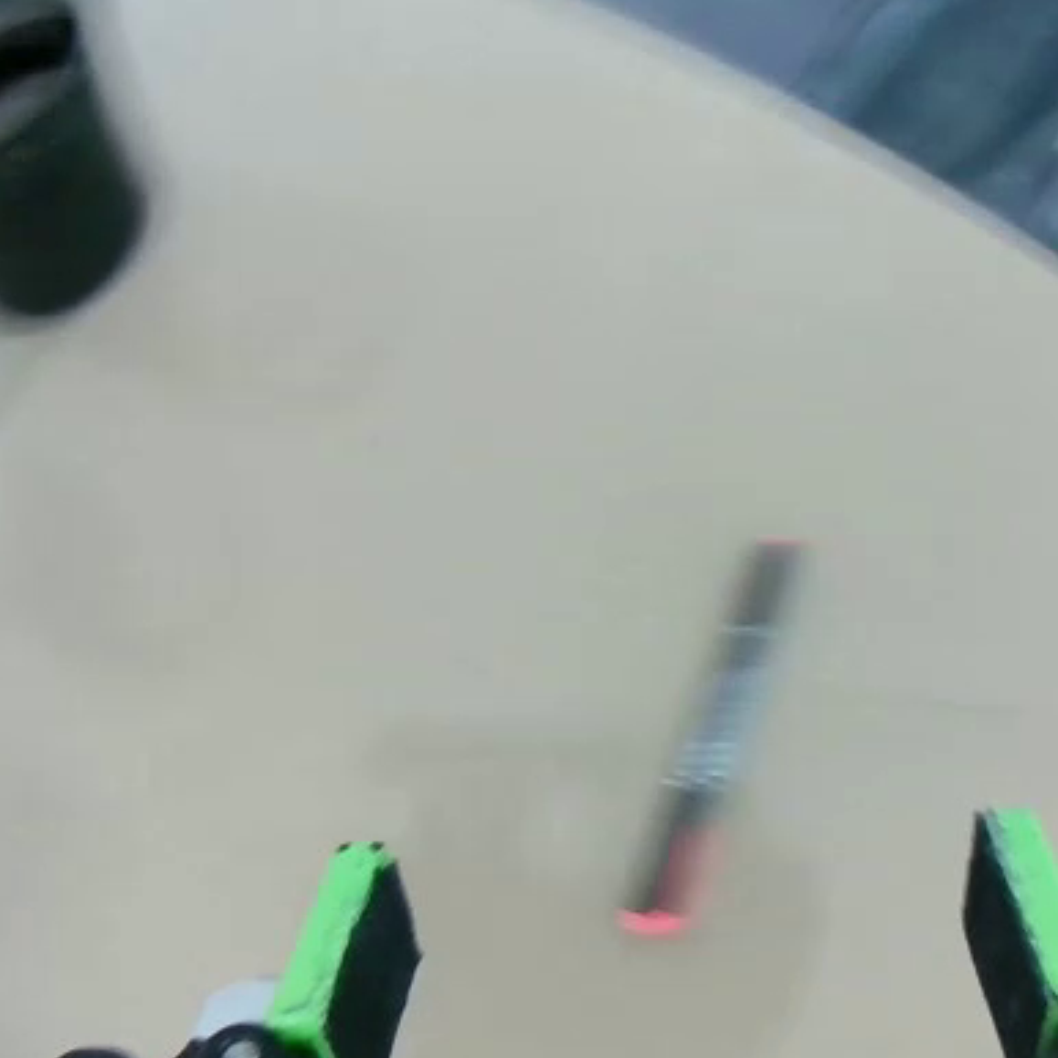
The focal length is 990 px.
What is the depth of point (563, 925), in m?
0.29
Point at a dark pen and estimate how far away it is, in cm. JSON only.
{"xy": [719, 735], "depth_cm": 31.5}
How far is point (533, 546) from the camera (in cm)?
31.4
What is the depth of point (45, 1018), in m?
0.25
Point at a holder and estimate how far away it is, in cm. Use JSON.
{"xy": [15, 143], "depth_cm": 20.9}
